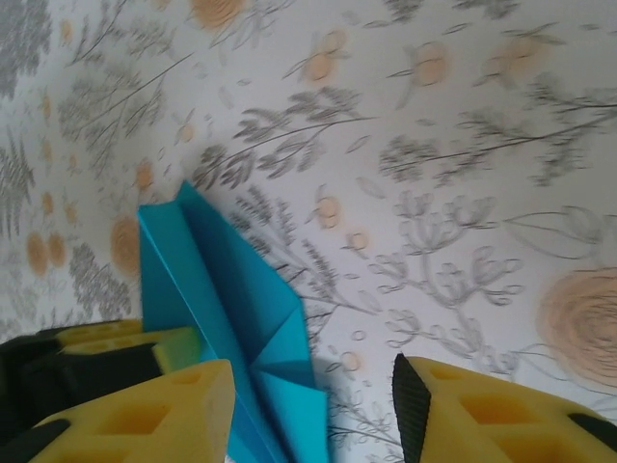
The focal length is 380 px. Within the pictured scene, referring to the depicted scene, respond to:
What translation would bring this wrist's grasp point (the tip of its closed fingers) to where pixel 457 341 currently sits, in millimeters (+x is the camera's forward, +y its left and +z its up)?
(48, -54, -6)

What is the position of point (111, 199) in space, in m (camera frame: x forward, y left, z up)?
(0.259, 0.139, 0.022)

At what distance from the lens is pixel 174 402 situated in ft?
0.224

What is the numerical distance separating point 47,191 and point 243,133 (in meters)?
0.224

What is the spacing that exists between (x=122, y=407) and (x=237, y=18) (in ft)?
0.579

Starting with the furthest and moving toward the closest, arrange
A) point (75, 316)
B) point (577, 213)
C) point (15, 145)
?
point (15, 145) → point (75, 316) → point (577, 213)

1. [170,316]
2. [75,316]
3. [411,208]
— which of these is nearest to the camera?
[411,208]

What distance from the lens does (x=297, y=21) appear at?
0.536 feet

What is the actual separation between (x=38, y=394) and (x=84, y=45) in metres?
0.228

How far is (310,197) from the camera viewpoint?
0.170 m

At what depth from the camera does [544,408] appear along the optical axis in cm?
6.4

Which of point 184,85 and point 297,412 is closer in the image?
point 297,412

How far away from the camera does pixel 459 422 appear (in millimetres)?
60

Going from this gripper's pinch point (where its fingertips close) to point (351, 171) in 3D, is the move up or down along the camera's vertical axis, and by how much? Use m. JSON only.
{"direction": "up", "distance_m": 0.061}

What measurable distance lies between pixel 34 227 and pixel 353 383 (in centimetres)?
32.2

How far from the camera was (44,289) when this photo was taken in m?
0.335

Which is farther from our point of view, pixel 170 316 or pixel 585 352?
pixel 170 316

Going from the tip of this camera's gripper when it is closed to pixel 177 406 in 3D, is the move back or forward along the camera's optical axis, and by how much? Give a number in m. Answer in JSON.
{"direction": "back", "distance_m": 0.026}

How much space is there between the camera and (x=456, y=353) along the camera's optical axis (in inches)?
5.60

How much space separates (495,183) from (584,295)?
0.147ft

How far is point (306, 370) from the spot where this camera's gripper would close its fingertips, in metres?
0.092

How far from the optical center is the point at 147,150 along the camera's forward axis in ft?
0.757

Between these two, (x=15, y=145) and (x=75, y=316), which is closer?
(x=75, y=316)

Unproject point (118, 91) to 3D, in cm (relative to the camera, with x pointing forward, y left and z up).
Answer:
(24.1, 12.5, 9.0)

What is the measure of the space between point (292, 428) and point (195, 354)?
63 mm

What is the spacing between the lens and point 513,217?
12.7 cm

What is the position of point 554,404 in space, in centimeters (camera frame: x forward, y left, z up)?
(6.5, -4.3, -3.0)
